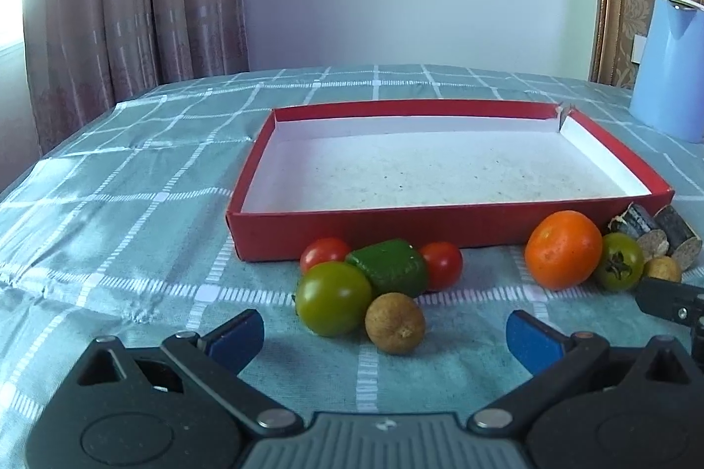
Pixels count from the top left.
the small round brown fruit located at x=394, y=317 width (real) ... 2.4 cm
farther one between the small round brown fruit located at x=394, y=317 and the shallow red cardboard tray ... the shallow red cardboard tray
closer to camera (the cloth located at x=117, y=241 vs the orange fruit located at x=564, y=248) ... the orange fruit
